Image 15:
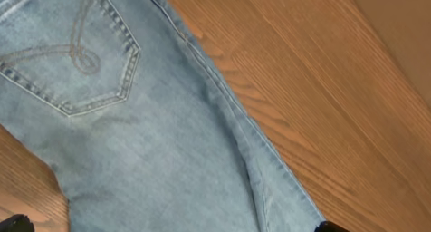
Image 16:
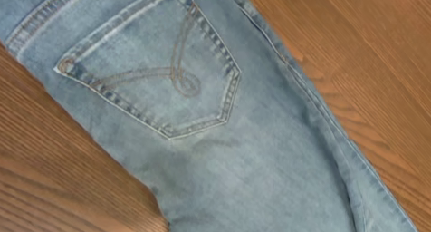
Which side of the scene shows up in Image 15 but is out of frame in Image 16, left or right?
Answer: Right.
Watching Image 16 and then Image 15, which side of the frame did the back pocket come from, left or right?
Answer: Right.
